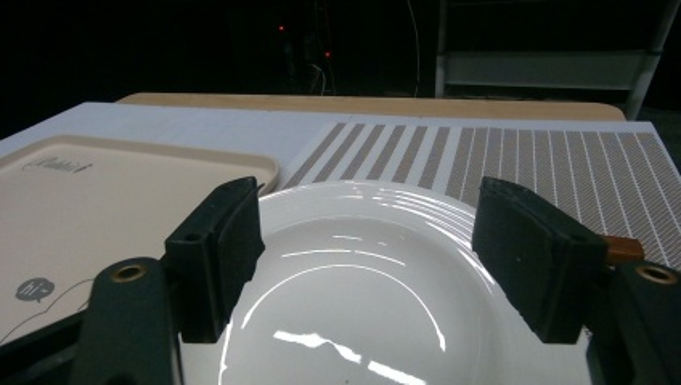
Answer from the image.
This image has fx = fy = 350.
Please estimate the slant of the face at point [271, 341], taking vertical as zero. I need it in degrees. 82
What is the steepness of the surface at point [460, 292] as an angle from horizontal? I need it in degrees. 48
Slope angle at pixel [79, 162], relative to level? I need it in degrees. 8
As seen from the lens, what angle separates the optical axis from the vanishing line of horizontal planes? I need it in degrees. 31
